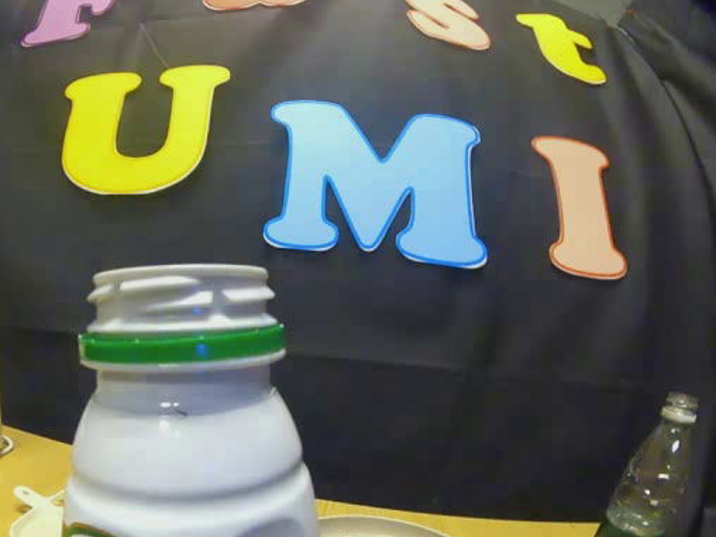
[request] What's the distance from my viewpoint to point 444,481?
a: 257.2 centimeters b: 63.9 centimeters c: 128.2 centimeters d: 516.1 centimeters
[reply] b
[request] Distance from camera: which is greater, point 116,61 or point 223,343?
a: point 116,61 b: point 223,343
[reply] a
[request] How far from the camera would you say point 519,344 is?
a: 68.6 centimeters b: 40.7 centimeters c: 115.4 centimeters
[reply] a
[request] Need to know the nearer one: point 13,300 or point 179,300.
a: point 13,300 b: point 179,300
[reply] b
